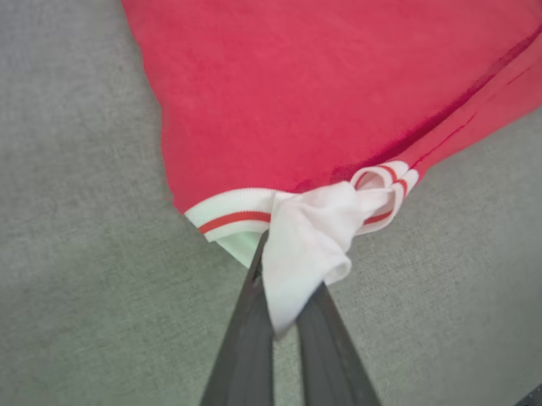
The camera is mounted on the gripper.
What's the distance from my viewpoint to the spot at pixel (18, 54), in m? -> 0.145 m.
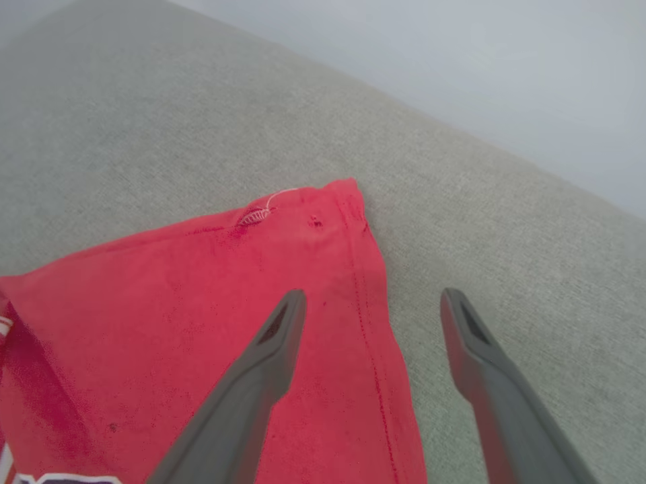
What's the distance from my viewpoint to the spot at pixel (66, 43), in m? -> 0.361 m.
